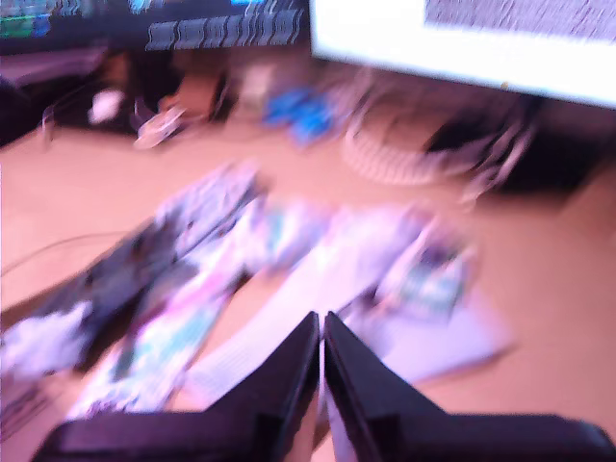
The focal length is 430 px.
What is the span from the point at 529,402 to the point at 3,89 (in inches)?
15.98

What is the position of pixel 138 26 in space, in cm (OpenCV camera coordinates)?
(-25.3, -29.7, 62.8)

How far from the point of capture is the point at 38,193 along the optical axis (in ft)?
2.018

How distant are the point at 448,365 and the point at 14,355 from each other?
368 mm

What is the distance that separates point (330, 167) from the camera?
0.577 meters

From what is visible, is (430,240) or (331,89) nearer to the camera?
(430,240)

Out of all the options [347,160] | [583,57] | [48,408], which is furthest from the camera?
[347,160]

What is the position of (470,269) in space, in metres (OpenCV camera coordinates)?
(0.147, 0.034, 0.412)

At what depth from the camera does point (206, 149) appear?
65.4 cm

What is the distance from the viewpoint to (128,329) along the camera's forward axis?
0.402 meters

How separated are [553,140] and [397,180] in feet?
0.650

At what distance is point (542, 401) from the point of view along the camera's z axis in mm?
308

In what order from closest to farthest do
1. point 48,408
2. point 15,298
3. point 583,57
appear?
point 48,408 → point 583,57 → point 15,298

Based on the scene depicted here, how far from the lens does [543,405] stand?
0.306 meters

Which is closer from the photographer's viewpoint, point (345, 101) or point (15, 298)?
point (15, 298)

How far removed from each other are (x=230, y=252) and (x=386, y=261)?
151 mm

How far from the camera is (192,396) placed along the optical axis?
0.348m

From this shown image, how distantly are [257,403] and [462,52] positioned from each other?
1.593ft

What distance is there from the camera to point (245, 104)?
0.719 metres

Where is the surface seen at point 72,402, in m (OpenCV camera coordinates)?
(-0.198, 0.139, 0.358)

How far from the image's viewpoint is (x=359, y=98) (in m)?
0.682

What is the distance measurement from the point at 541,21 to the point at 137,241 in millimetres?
439
